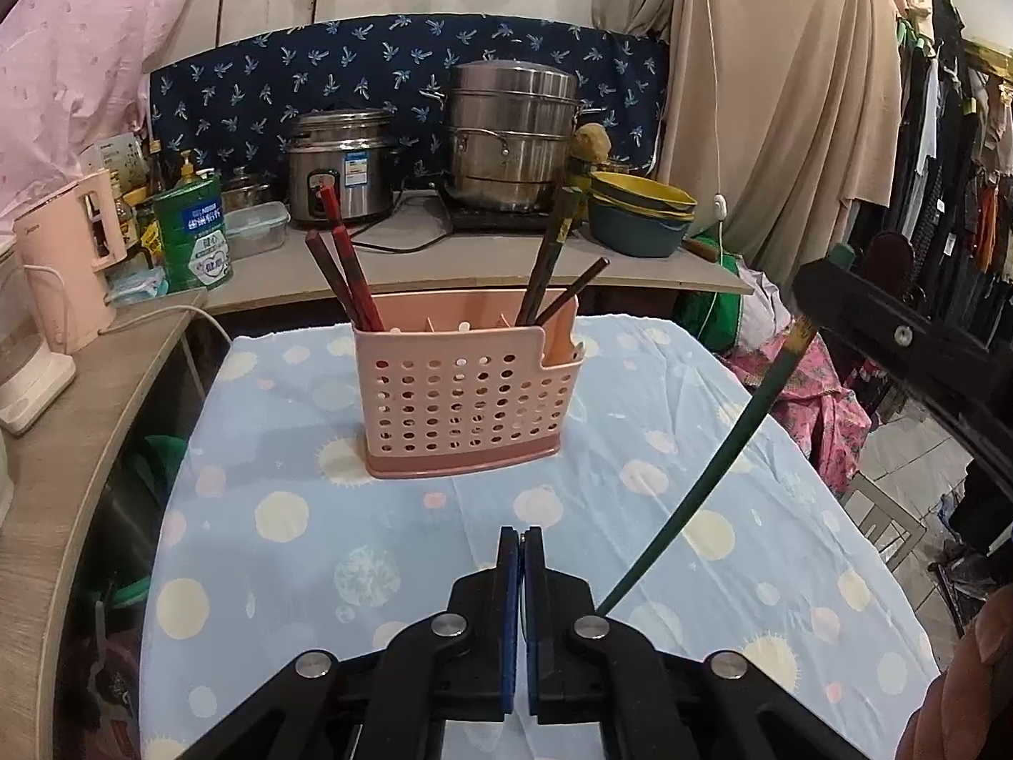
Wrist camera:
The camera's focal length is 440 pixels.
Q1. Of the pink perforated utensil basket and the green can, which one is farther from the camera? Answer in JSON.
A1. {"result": "green can"}

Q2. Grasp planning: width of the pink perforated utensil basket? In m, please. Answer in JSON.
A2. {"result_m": 0.179}

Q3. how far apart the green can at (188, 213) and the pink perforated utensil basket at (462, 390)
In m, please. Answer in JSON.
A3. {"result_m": 0.580}

